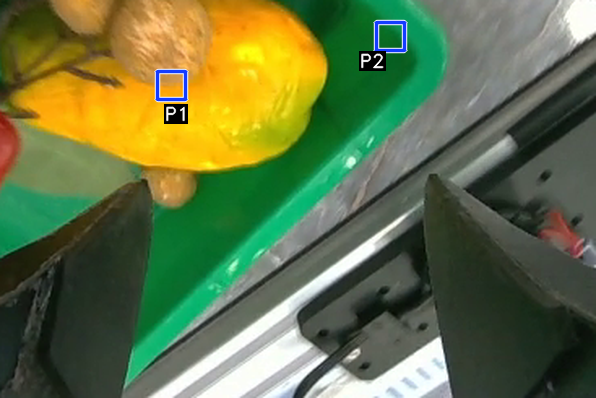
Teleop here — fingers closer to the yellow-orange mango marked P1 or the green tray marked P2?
The yellow-orange mango

